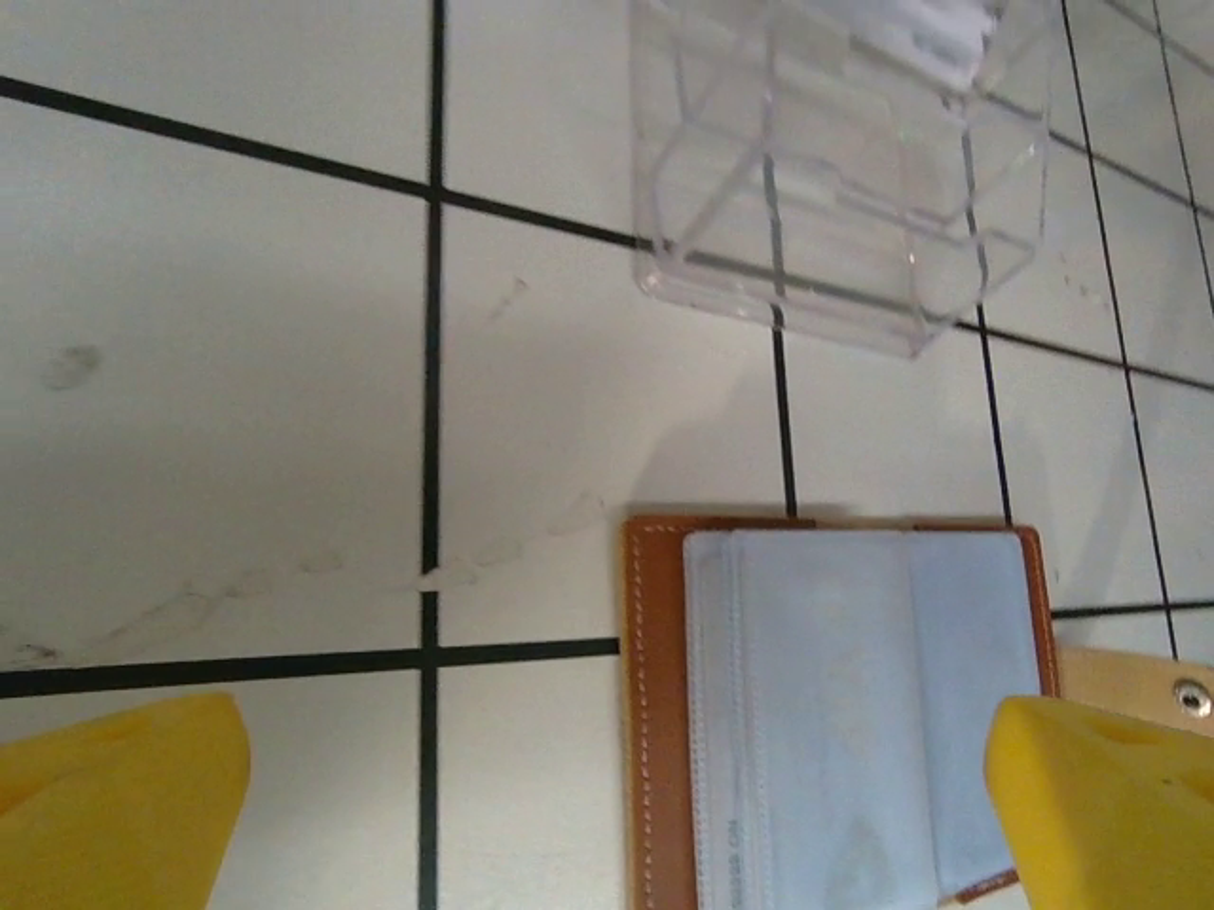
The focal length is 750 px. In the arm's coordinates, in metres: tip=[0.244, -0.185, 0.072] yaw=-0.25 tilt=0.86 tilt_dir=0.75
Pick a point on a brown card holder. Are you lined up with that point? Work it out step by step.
Brown card holder: at (655, 634)
Spot straight below the gripper: (439, 698)
Error right in the image ~ 0.048 m
Error up in the image ~ 0.012 m
Image right, in the arm's axes = (cos(yaw), sin(yaw)) = (cos(-0.25), sin(-0.25)) = (0.969, -0.247)
Image up, in the arm's axes = (-sin(yaw), cos(yaw)) = (0.247, 0.969)
Move = error right * image right + error up * image up = 0.048 * (0.969, -0.247) + 0.012 * (0.247, 0.969) = (0.049, 0.000) m
New position = tip + move = (0.244, -0.185) + (0.049, 0.000) = (0.293, -0.185) m
Distance to move = sqrt(0.049**2 + 0.000**2) = 0.049 m
Lined up (within 0.02 m)? 0.049 >= 0.02, so no
